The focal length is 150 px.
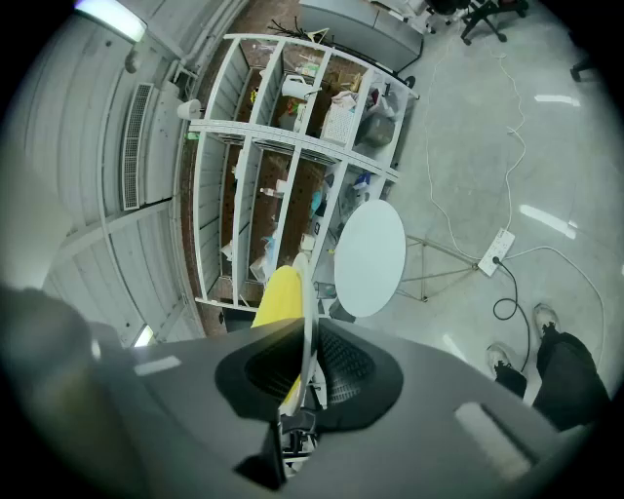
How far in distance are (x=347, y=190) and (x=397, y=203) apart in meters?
0.66

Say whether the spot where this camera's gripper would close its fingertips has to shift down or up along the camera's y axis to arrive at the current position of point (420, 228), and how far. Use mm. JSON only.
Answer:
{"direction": "up", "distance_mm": 193}

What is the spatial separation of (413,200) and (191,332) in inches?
182.75

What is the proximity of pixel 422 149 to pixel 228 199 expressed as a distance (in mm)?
2170

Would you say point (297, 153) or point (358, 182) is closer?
point (297, 153)

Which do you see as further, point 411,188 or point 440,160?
point 411,188

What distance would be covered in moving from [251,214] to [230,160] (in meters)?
0.72

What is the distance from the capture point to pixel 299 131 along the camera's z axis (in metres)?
1.01

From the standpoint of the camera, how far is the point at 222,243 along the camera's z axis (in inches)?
75.12

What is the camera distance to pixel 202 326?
2.62 metres

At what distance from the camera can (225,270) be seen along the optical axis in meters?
2.10

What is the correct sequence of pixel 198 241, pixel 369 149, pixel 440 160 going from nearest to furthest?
pixel 440 160
pixel 198 241
pixel 369 149

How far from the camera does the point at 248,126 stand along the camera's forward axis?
923mm

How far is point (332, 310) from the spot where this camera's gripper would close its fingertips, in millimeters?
1896

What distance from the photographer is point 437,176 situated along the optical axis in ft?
2.77

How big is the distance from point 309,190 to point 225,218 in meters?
1.18

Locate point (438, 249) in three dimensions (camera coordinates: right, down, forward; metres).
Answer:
(0.803, 0.013, 0.789)

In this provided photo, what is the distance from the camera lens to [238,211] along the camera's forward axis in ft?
3.95

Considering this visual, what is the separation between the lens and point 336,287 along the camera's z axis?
76.5cm

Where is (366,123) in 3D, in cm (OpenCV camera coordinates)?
(51.0, -121.4, 115.0)

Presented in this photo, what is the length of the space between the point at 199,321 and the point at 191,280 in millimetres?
1123

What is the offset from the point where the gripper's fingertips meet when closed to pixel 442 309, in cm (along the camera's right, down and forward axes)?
(76.0, 31.5, 56.0)

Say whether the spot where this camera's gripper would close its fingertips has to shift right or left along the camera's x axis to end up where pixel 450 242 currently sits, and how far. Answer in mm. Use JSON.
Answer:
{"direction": "right", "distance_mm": 864}

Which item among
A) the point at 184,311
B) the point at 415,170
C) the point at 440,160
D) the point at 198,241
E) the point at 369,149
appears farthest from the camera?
the point at 184,311

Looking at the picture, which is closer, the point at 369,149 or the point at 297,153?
the point at 297,153

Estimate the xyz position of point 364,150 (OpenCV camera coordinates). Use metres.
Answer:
(0.593, -1.144, 1.518)

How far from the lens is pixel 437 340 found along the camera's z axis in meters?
0.63
